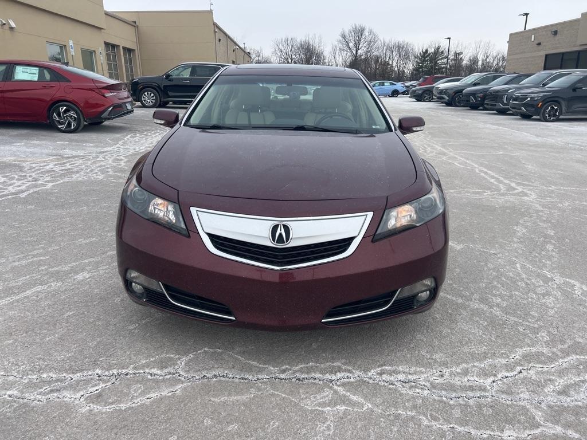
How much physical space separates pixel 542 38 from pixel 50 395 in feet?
129

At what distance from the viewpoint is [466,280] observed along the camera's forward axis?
3.29m

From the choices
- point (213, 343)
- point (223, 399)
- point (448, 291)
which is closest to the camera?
point (223, 399)

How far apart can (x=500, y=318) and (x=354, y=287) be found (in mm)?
1240

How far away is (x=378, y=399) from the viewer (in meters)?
2.08

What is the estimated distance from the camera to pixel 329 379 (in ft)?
7.25

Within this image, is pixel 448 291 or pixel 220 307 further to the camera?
pixel 448 291

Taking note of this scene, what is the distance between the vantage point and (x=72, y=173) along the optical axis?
628 cm

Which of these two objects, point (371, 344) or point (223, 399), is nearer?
point (223, 399)

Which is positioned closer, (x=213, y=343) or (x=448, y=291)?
(x=213, y=343)

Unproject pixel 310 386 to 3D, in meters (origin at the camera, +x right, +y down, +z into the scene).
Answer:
(0.09, 0.81, 2.16)

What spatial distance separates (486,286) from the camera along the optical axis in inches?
126

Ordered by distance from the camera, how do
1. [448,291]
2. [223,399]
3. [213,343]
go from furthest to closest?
[448,291]
[213,343]
[223,399]

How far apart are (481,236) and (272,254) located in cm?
283

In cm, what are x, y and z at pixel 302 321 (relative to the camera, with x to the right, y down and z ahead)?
(4, 49, 213)

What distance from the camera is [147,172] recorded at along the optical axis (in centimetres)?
257

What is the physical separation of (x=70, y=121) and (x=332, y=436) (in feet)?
31.6

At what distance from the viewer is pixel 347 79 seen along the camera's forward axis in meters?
3.99

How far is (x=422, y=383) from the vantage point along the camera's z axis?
219 cm

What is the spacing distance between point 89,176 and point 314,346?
4900 millimetres

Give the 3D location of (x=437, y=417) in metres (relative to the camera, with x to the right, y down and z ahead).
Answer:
(0.64, 0.88, 1.97)

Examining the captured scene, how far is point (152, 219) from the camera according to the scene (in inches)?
89.7

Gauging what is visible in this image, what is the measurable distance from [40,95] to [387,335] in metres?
9.43
